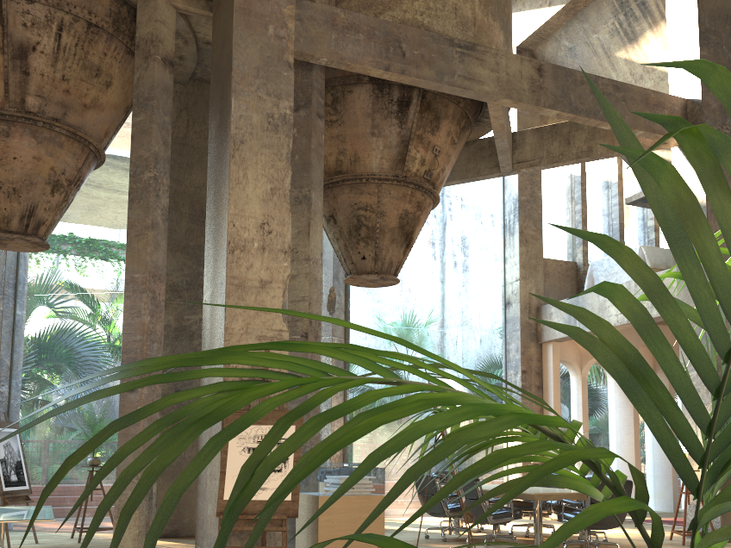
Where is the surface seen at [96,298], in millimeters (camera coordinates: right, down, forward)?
(-17350, 1632, 49391)

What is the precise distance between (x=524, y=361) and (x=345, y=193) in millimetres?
5785

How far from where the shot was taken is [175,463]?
1030cm

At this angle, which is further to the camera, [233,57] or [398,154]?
[398,154]

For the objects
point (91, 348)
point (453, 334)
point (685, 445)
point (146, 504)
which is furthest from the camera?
point (453, 334)

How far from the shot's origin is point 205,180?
11.0 m

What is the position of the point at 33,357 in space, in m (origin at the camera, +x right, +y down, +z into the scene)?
(-17.22, 4.33, 39.44)

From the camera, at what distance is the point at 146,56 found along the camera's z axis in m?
8.95

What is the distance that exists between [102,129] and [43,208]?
121 cm

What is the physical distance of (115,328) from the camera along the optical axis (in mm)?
48192

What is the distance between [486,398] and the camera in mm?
561

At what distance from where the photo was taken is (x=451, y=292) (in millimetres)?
57864

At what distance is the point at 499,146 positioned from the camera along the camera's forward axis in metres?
11.5

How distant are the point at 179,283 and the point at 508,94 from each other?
505 centimetres

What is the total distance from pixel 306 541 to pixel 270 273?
111 inches

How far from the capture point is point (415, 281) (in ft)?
177

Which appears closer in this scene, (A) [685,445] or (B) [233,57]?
(A) [685,445]

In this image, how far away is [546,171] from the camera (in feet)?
204

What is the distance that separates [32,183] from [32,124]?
0.66 m

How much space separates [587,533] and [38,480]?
3468cm

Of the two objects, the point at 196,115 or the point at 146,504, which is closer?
the point at 146,504

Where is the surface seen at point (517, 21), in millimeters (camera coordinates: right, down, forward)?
(3088, -5076, 16011)

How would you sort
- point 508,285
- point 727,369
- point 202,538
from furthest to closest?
point 508,285 > point 202,538 > point 727,369
